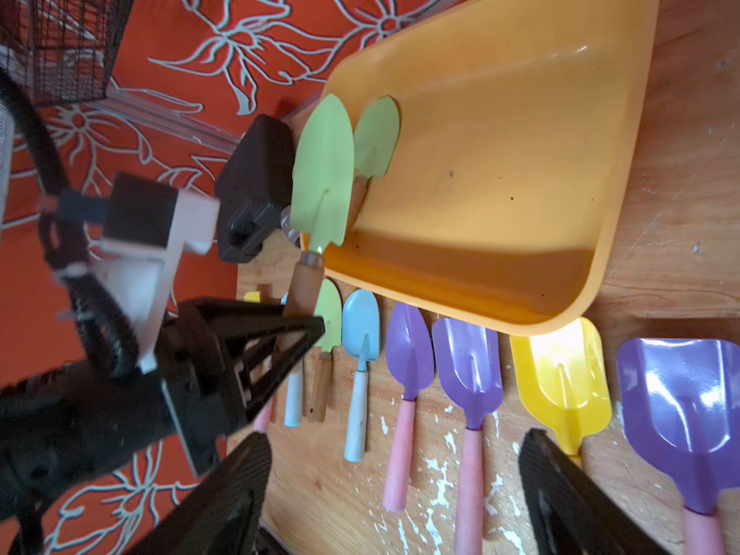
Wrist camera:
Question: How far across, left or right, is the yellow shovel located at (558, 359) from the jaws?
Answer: 13.2 cm right to line up with the yellow shovel located at (558, 359).

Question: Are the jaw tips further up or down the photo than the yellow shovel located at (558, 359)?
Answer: The jaw tips are further down in the photo.

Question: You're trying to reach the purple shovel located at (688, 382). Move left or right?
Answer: Looks like right.

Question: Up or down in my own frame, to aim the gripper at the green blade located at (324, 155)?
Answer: In the gripper's frame, the vertical direction toward the green blade located at (324, 155) is up.

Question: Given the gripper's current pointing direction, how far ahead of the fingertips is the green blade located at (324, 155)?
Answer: Close to 18.8 cm.

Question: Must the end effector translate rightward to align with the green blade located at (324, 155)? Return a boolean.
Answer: false

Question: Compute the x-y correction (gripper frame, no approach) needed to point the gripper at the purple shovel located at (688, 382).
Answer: Aligning the claw with the purple shovel located at (688, 382) in the gripper's own frame takes 19.0 cm right and 6.4 cm down.

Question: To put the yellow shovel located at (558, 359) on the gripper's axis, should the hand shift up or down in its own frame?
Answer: In gripper coordinates, pointing straight at the yellow shovel located at (558, 359) requires the gripper to move down.

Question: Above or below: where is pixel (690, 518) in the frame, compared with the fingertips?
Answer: In the frame, pixel (690, 518) is below the fingertips.

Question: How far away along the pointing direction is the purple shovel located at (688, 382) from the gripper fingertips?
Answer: Looks like 9.1 cm.

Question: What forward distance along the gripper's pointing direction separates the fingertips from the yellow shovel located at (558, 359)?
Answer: 13.7 cm in the pointing direction.

